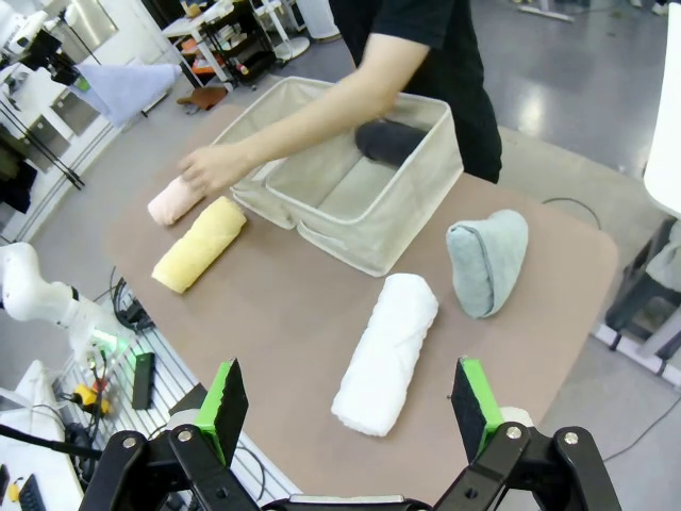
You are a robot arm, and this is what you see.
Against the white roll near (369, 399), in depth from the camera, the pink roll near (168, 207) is farther.
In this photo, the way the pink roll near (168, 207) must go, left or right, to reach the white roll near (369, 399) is right.
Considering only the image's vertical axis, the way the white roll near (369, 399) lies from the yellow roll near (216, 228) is down.
